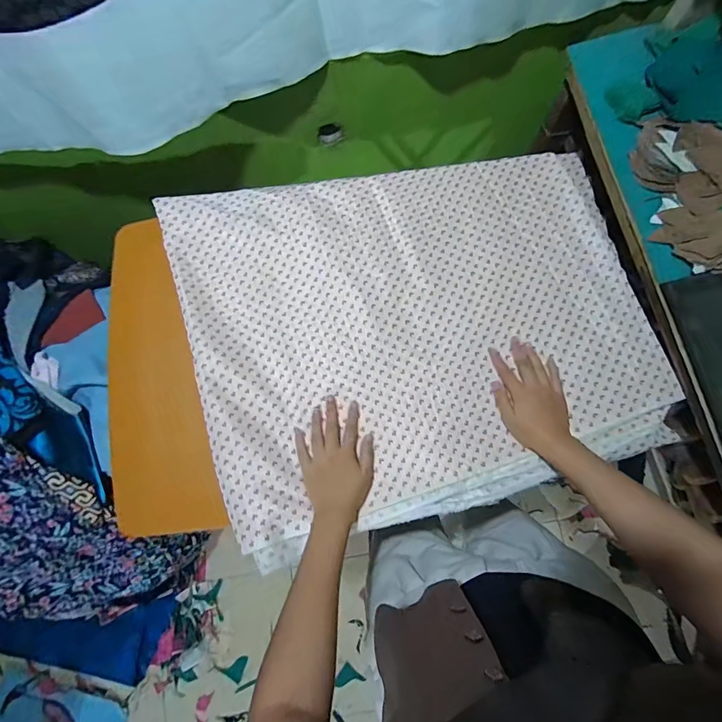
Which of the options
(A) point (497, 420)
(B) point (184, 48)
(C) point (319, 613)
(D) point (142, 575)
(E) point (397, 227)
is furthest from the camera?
(D) point (142, 575)

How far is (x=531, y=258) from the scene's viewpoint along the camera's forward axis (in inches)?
22.80

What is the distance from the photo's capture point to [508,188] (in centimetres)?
60.2

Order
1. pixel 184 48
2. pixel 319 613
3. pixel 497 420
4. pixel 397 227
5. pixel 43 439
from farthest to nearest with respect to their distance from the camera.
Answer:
pixel 43 439, pixel 184 48, pixel 397 227, pixel 497 420, pixel 319 613

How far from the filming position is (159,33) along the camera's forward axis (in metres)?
0.624

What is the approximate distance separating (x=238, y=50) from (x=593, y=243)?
2.217ft

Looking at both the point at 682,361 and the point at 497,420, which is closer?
the point at 497,420

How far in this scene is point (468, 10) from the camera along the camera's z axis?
70.0 cm

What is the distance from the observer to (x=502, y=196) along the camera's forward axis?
601 millimetres

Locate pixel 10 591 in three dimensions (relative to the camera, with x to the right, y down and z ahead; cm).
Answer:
(-69.9, 46.0, 84.5)

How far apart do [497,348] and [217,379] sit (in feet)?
1.286

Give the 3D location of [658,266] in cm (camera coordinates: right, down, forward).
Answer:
(51.0, -16.3, 65.6)

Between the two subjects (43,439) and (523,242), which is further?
(43,439)

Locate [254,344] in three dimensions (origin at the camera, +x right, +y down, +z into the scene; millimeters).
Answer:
(-151, -25, 579)

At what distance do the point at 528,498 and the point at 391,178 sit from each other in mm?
957

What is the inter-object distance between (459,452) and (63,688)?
1.364m

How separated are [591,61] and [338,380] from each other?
76.7 centimetres

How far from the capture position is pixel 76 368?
0.686 meters

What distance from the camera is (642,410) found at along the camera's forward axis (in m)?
0.520

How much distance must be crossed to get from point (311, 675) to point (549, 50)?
1102 mm

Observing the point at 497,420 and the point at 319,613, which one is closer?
the point at 319,613

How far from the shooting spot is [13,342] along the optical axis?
713mm

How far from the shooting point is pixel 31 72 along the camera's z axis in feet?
1.970
